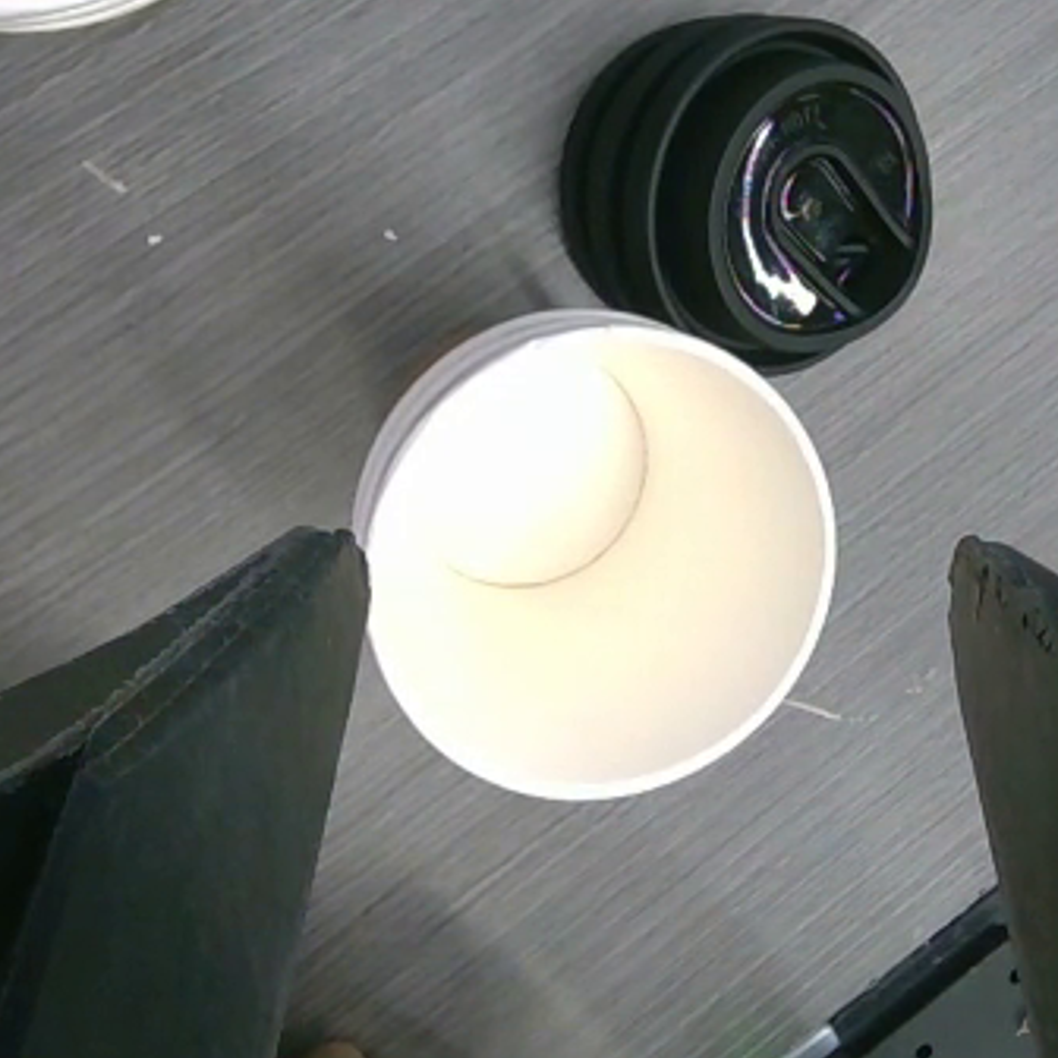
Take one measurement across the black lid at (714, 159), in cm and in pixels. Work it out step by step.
Actual span ≈ 9.5 cm
Edges: (584, 103), (925, 252)
Span in the image = sqrt((925 - 584)^2 + (252 - 103)^2) = 372 px
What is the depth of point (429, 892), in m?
0.351
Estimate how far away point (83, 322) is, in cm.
29.5
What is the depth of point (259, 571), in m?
0.128
